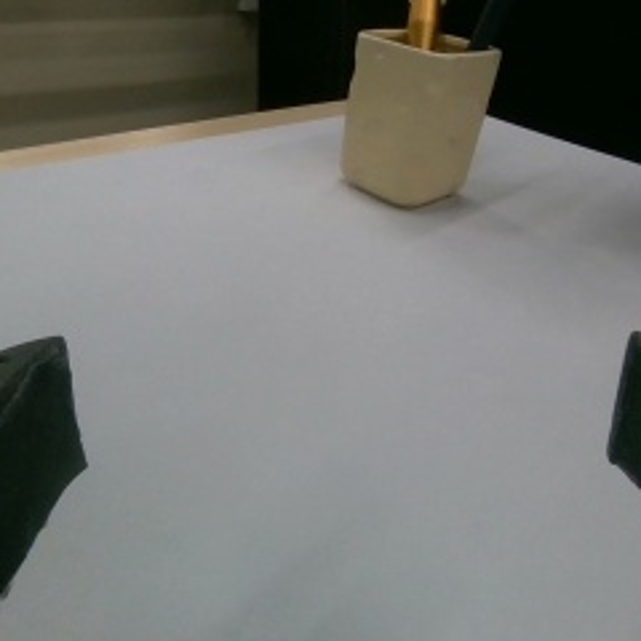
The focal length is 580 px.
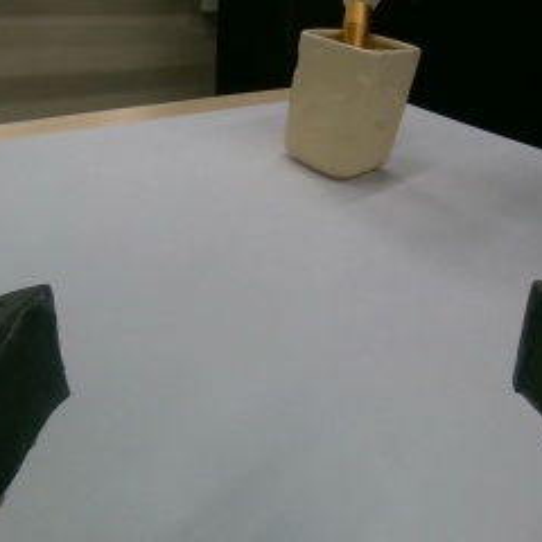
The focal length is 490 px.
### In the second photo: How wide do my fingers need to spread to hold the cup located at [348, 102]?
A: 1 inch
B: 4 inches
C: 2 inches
B

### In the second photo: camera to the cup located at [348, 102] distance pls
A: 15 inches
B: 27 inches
A

